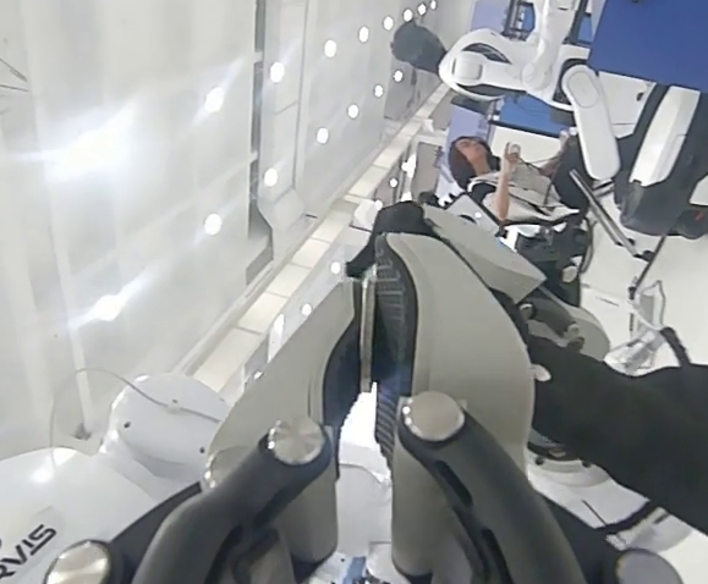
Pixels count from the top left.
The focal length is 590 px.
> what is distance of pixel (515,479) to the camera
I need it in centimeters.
It's roughly 8.0 centimeters from the lens.
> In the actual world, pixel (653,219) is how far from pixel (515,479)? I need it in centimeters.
Approximately 221.6 centimeters.
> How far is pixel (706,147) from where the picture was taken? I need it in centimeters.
Looks like 183.2 centimeters.
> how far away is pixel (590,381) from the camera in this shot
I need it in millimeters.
Roughly 202 millimeters.
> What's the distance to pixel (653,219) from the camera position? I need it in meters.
Approximately 2.031 meters.
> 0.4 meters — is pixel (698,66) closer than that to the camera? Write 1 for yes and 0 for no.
0
